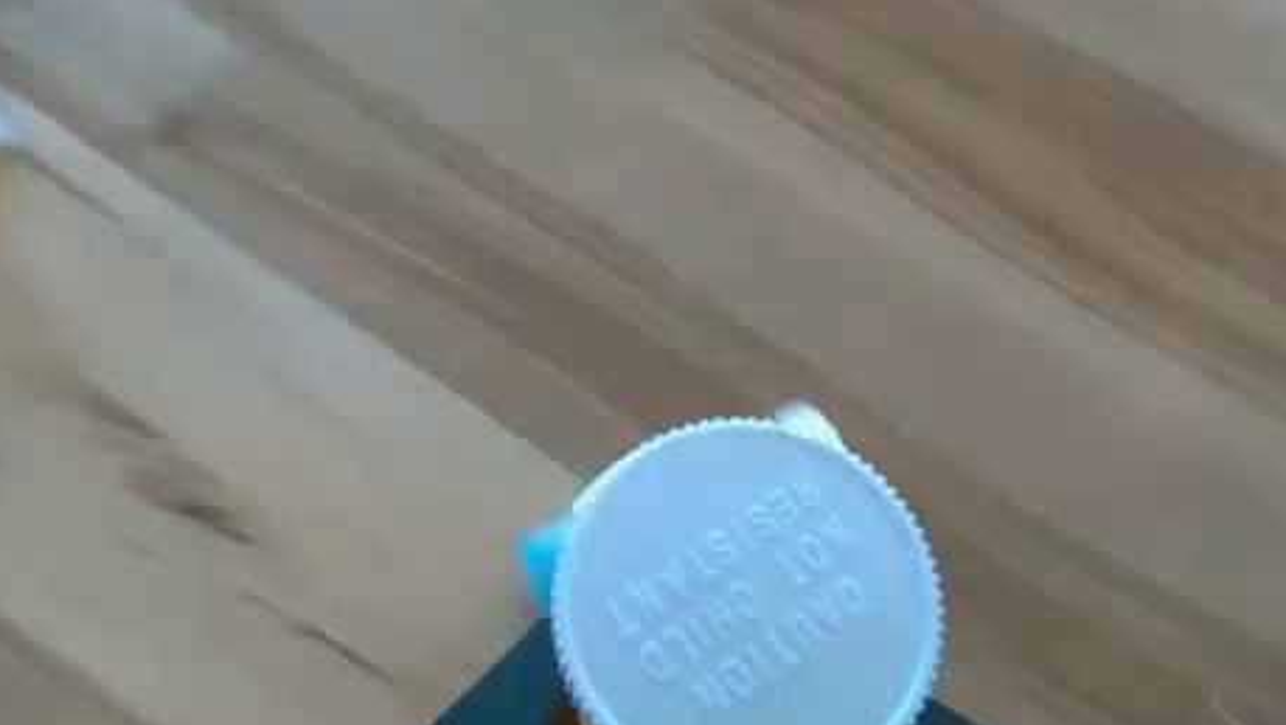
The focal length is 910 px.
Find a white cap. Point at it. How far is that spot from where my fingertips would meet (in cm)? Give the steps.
Where the fingertips would meet: pixel (679, 648), depth ≈ 10.9 cm
White cap: pixel (745, 611), depth ≈ 6.8 cm
Forward = object depth - fingertip depth = 6.8 - 10.9 = -4.1 cm
Right of the fingertips ≈ 0.1 cm
Down from the fingertips ≈ -1.0 cm
Straight-line distance = √(forward² + right² + down²) = √((-4.1)² + 0.1² + (-1.0)²) = 4.2 cm
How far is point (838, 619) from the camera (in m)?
0.068
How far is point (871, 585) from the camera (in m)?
0.068
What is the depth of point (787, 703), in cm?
6.7
